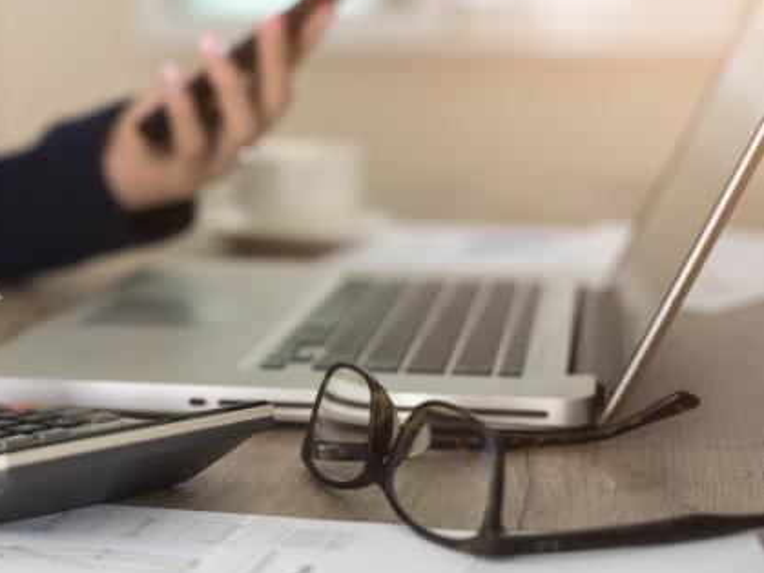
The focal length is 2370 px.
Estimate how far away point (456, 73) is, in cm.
223.5
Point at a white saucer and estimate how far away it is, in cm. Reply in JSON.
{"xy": [294, 227], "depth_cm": 162.0}
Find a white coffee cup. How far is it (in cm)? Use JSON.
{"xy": [296, 192], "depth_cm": 164.0}
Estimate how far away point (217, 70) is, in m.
1.348
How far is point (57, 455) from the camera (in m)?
0.879
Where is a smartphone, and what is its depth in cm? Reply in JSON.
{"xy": [248, 53], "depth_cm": 136.0}
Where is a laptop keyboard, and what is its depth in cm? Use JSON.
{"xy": [414, 327], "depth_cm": 115.5}
